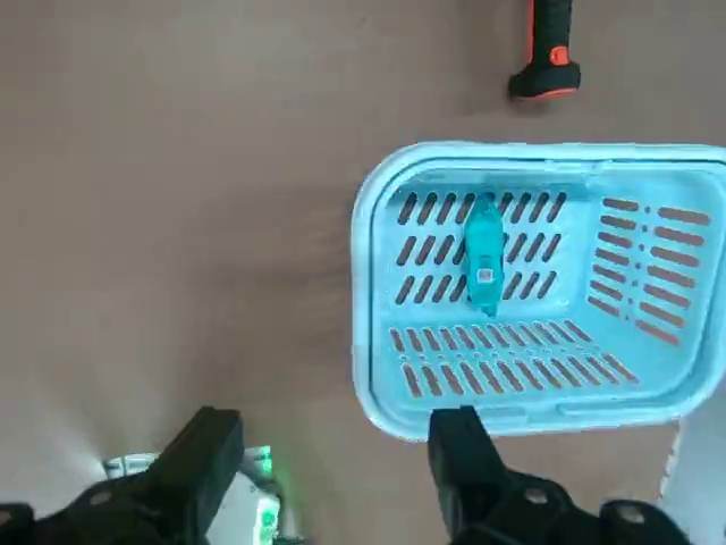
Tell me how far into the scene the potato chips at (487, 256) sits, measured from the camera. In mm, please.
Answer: 463mm.
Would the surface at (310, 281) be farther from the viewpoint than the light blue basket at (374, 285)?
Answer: Yes.
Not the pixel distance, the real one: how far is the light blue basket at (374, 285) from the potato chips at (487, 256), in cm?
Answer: 19.0cm.
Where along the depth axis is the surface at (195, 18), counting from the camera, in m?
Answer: 0.408m.
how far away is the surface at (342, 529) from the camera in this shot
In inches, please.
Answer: 23.9in.
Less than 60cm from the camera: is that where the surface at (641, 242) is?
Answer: Yes.
